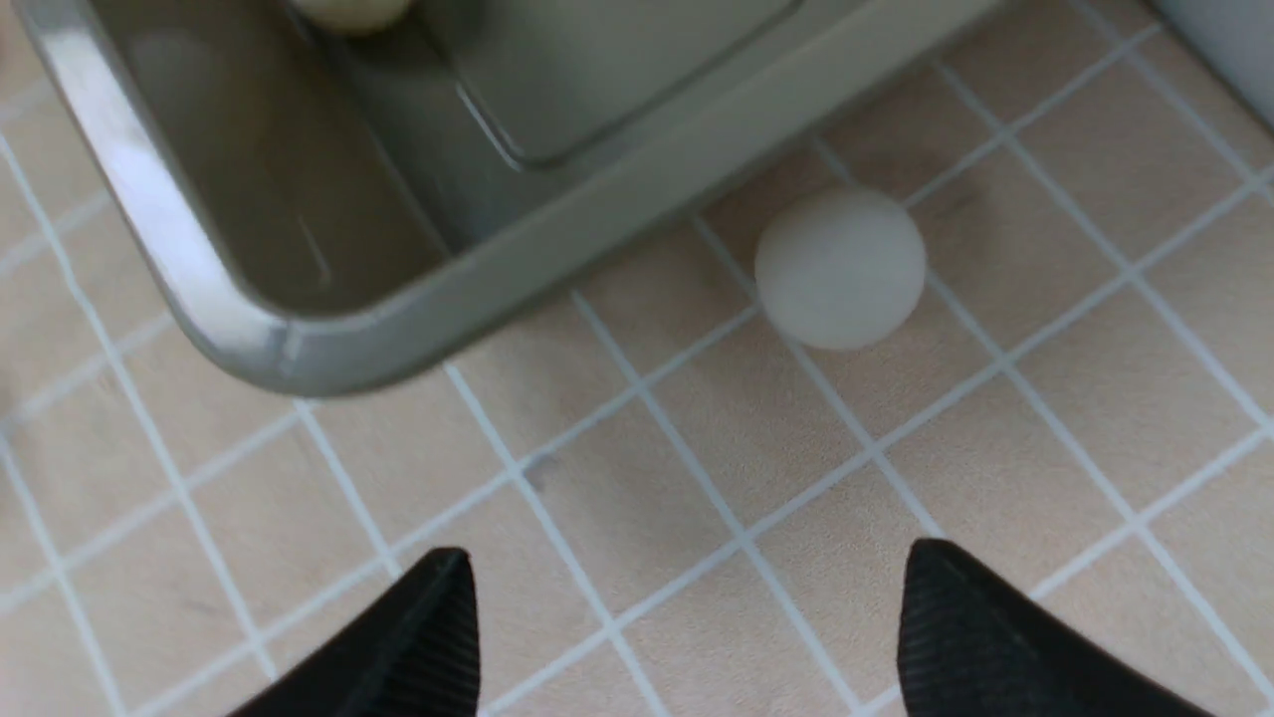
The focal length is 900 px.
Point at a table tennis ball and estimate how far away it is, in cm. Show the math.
Pixel: (842, 247)
Edge pixels: (755, 269), (925, 269)
Size in the image = 925 − 755 = 170 px
Physical size ≈ 3.8 cm
Depth = focal length × physical size / size in the image = 900 × 3.8 / 170 = 20.1 cm
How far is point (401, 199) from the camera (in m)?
0.251
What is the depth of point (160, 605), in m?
0.235
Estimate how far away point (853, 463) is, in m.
0.223
